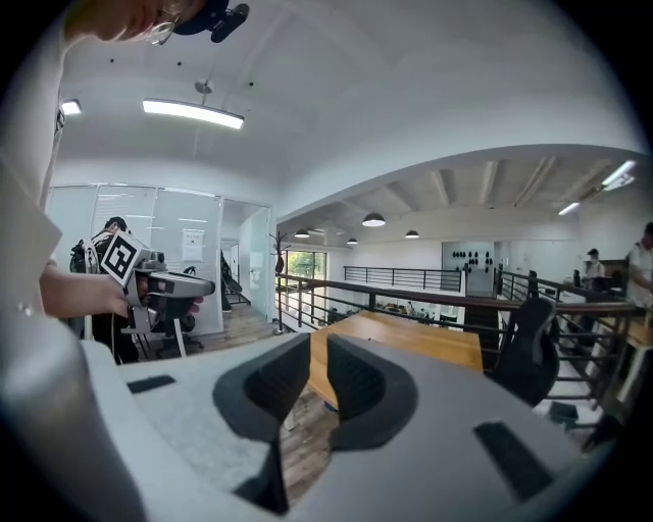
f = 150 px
Query: Give me the depth of the surface at (x=392, y=264). Measure in metres. Round it. Format: JSON
Result: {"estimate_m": 6.5}
Query: If I'm looking through this camera, how far away is the surface at (x=234, y=153) in metres? Round it. Format: JSON
Result: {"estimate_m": 2.3}
Query: Which has the lower depth value, the surface at (x=221, y=326) or the surface at (x=251, y=289)? Format: JSON
Result: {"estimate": "surface at (x=221, y=326)"}
Query: Camera distance of the surface at (x=180, y=252) in metres? Round it. Format: JSON
Result: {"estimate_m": 1.9}
Query: Say the depth of the surface at (x=448, y=350). Measure in metres. Round it. Format: JSON
Result: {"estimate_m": 0.7}
Query: I'd like the distance from the camera to the surface at (x=249, y=143). Measure in metres. Round it. Format: JSON
Result: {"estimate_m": 2.3}
Query: I want to know how far the surface at (x=180, y=252) is from the surface at (x=251, y=289). Measure in metres. Round it. Format: JSON
Result: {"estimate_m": 1.9}
